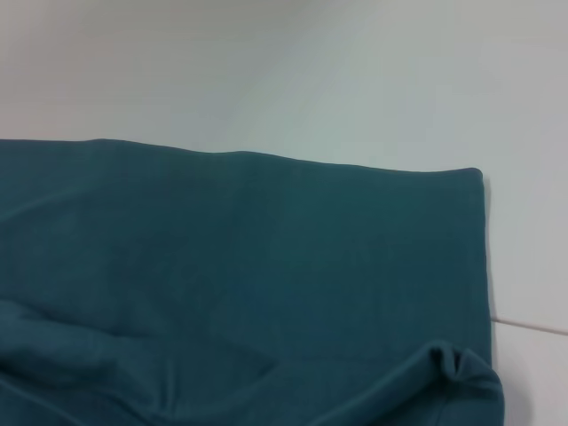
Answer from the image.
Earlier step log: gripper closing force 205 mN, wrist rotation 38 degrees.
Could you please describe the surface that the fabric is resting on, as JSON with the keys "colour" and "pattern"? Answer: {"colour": "off-white", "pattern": "plain, with a thin line at the right"}
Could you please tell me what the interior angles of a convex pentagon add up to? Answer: 540 degrees
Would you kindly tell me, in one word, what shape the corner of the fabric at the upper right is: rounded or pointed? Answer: Rounded
Looking at this photo, what's the depth of pixel <161, 227>, in millimetres? Tell me briefly. Answer: It's about 427 millimeters away.
If you measured from the camera, would pixel <87, 226> or the table near <534, 323> be closer? Tell me briefly. Answer: The table near <534, 323>, I think.
Distance of the table near <534, 323> relative to pixel <439, 208>, in millimetres? Tell me briefly. Answer: Somewhere around 113 millimeters.
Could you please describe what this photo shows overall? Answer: The photo shows a dark teal piece of fabric lying on a plain, pale surface. Its upper part is fairly flat, while the lower part is bunched into soft folds. A thin line runs across the pale surface at the right.
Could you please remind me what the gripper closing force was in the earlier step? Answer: The gripper closing force was 205 mN.
Is pixel <376, 318> or pixel <315, 118> the nearer one? Tell me briefly. Answer: Pixel <376, 318>, it seems.
